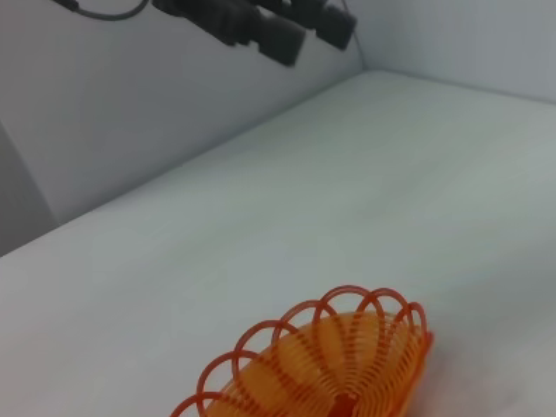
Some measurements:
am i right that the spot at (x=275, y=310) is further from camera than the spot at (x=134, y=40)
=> No.
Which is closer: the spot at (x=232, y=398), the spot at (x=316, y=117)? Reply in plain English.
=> The spot at (x=232, y=398).
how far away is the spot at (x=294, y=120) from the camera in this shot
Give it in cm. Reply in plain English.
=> Estimated at 100.2 centimetres.
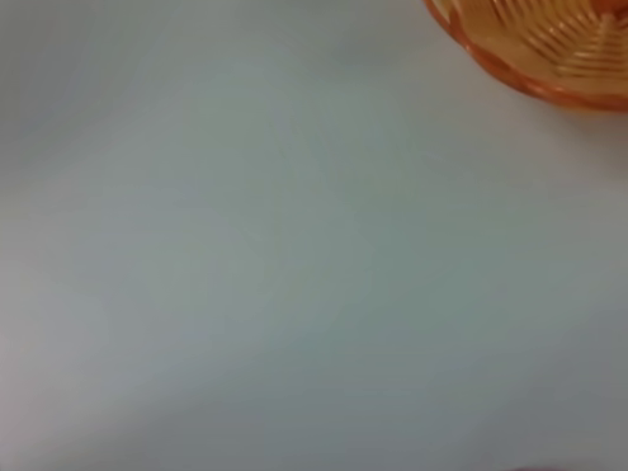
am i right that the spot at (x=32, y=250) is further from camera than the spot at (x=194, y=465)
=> Yes.
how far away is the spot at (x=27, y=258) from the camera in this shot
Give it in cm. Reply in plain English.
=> Estimated at 32.3 centimetres.
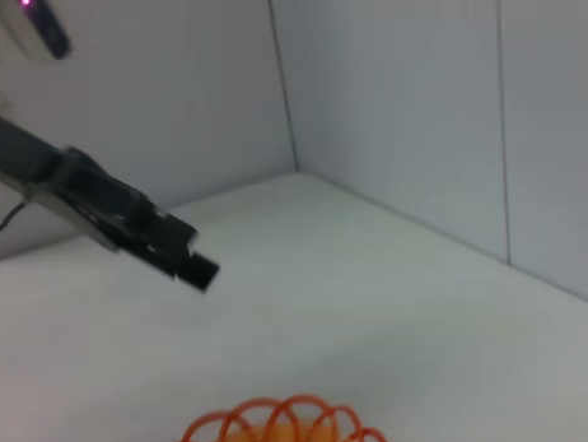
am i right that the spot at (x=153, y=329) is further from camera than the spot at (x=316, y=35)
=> No.
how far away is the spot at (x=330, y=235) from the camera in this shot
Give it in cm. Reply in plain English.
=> Estimated at 80.9 centimetres.
